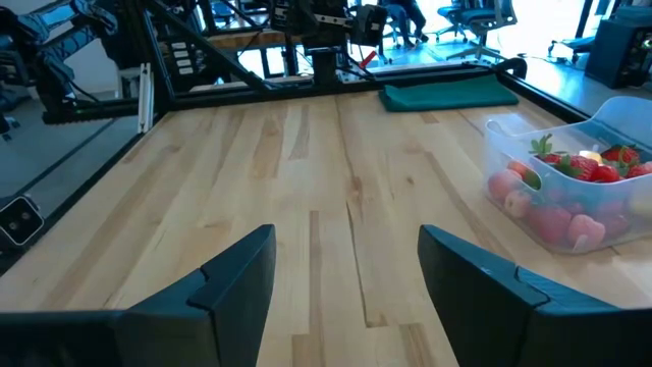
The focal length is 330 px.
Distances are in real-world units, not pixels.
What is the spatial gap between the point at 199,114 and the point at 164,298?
0.71 metres

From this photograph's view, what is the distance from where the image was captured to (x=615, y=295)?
0.26 m

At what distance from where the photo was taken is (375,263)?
307mm

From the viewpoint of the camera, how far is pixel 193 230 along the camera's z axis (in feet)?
1.22

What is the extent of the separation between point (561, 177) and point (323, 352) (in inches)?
9.46

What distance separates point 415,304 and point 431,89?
527 millimetres

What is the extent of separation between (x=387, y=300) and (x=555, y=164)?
22.1cm

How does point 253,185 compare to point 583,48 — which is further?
point 583,48

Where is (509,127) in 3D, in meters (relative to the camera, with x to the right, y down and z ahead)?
(0.287, -0.087, 0.515)

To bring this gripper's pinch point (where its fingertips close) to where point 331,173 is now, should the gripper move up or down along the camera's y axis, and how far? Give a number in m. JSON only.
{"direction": "up", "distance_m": 0.032}

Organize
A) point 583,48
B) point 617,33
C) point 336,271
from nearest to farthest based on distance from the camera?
1. point 336,271
2. point 617,33
3. point 583,48

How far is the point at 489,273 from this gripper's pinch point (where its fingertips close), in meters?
0.04

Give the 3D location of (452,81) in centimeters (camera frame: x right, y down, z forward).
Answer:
(27.3, -22.1, 71.2)

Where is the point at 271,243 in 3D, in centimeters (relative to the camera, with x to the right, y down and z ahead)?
(-1.6, 1.7, 9.5)

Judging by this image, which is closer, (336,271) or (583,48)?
(336,271)

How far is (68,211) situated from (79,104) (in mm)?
444

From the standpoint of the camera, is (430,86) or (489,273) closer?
(489,273)

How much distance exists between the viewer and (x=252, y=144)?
55.4 cm

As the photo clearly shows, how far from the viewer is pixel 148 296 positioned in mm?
296

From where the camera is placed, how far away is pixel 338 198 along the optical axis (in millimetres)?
399

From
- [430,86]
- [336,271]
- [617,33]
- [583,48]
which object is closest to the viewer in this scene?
[336,271]

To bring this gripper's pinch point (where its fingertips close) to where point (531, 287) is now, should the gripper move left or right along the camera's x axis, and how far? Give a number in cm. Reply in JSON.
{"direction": "right", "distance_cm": 3.0}

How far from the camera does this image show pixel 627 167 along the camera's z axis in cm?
33.1

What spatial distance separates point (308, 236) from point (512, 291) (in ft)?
0.95

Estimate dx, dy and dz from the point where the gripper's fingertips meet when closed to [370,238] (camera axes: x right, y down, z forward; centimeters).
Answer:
(3.4, 3.6, 22.7)

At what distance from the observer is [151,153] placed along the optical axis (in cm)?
56.0

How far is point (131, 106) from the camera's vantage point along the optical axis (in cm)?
73.8
